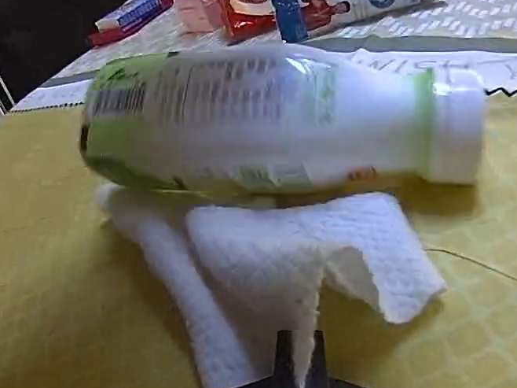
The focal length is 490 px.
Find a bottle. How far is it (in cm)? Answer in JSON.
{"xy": [263, 116], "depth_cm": 15.3}
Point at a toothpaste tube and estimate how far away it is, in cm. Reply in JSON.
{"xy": [311, 9], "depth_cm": 31.5}
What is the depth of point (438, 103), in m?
0.152
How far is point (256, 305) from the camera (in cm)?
12.9
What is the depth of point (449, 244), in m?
0.149
